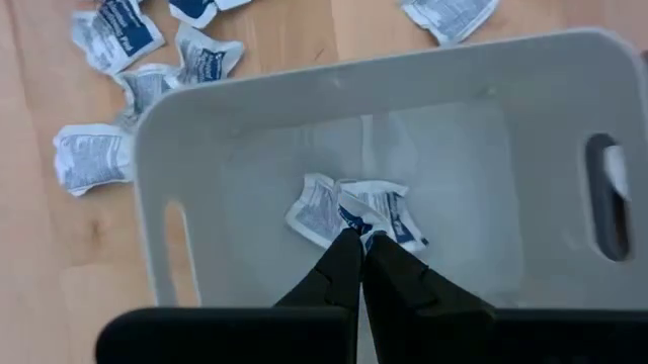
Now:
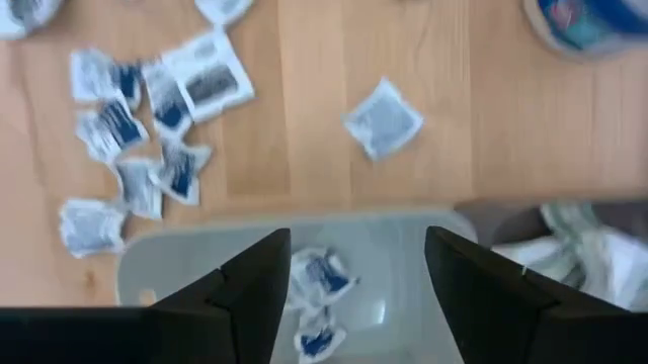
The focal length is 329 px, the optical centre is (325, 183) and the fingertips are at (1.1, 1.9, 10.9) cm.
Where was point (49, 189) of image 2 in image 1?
[39, 117]
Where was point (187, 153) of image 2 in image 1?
[213, 50]
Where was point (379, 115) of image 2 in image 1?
out of view
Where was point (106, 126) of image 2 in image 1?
[108, 27]
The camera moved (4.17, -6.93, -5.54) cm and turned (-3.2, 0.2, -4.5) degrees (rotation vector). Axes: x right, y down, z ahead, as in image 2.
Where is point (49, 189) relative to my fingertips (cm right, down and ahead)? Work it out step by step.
Same point in image 1: (39, 117)
Lens distortion: small
Without the rotation = (39, 117) rotated by (3.2, -0.2, 4.5) degrees = (40, 75)
Parallax in y = 75 - 189 = -114 px
Pixels from centre = 75 - 183 = -108 px
Depth = (focal length × move down - pixels from centre × move ahead) / parallax = (329 × (-6.93) - (-108) × (-5.54)) / (-114) = (-2279.97 - 598.32) / (-114) = -2878.29 / (-114) = 25.2 cm
Right of the camera ≈ -21.4 cm
Down from the camera ≈ 0.5 cm
From the fingertips = (right, down, depth) - fingertips = (-21.4, 0.5, 25.2) - (1.1, 1.9, 10.9) = (-22.5, -1.4, 14.3) cm
Between the fingers? no
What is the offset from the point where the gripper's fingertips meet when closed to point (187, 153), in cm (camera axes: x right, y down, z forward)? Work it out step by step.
Same point in image 1: (213, 50)
Lens distortion: small
Without the rotation = (213, 50) rotated by (3.2, -0.2, 4.5) degrees = (221, 19)
Parallax in y = 19 - 153 = -134 px
Pixels from centre = 19 - 183 = -164 px
Depth = (focal length × move down - pixels from centre × move ahead) / parallax = (329 × (-6.93) - (-164) × (-5.54)) / (-134) = (-2279.97 - 908.56) / (-134) = -3188.53 / (-134) = 23.8 cm
Right of the camera = (x - centre x) × depth / focal length = (187 - 325) × 23.8 / 329 = -10.0 cm
Down from the camera = (y - centre y) × depth / focal length = (153 - 183) × 23.8 / 329 = -2.2 cm
From the fingertips = (right, down, depth) - fingertips = (-10.0, -2.2, 23.8) - (1.1, 1.9, 10.9) = (-11.1, -4.1, 12.9) cm
Between the fingers? no
